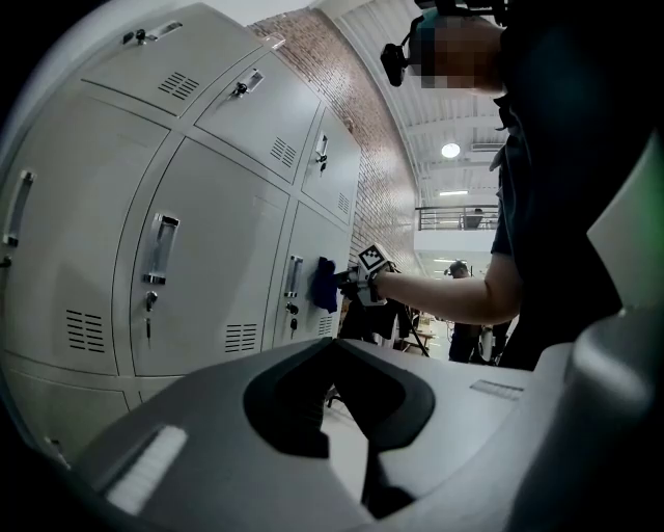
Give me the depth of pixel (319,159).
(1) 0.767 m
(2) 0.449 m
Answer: (2) 0.449 m
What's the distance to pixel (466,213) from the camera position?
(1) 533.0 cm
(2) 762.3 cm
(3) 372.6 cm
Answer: (3) 372.6 cm
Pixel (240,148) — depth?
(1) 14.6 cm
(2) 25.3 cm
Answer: (2) 25.3 cm
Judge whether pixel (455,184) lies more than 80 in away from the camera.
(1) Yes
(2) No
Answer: (1) Yes
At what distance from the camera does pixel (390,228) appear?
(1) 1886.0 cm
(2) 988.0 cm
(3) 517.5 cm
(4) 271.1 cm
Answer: (4) 271.1 cm
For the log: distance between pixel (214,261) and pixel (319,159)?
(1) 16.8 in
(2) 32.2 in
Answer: (1) 16.8 in
